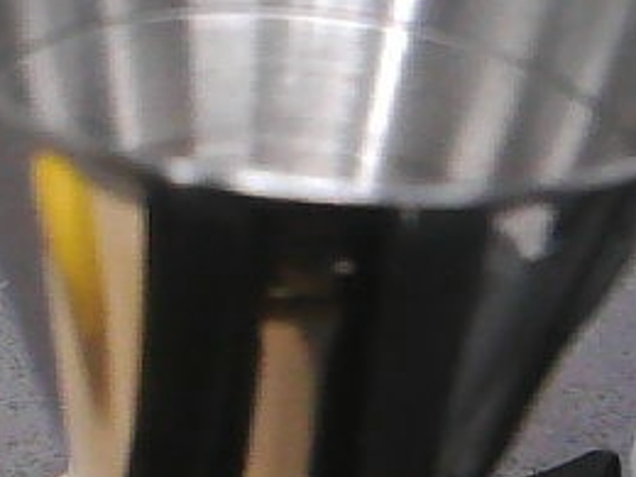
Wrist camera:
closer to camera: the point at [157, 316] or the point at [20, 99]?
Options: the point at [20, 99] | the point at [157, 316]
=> the point at [157, 316]
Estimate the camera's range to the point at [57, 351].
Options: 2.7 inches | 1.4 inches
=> 2.7 inches
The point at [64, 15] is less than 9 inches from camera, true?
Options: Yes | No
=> Yes
